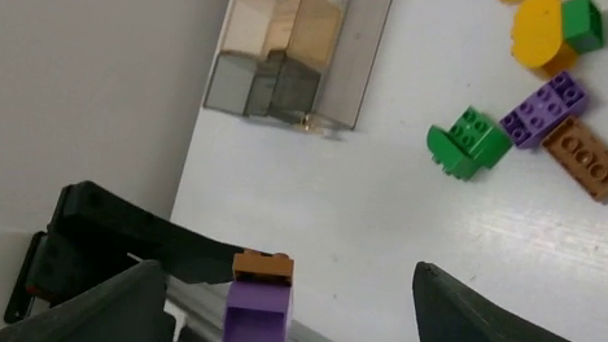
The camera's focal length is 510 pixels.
[request] If the green brick near x=582, y=16 were slid straight up to the top edge of the photo, would it still be in the left half?
[reply] No
[request] Trimming one side off the image so that the purple brick near x=559, y=100 stays in, which side goes, the right or left?
[reply] Left
[request] If you slide a sheet of paper up over the printed photo from its bottom edge, which of the green brick near x=582, y=16 or the purple brick near x=559, y=100 gets hidden first?
[reply] The purple brick
[request] From the middle of the image, which direction, right or left, should a sideways sweep go so that it reaches the border having never met the purple brick near x=559, y=100?
[reply] Left
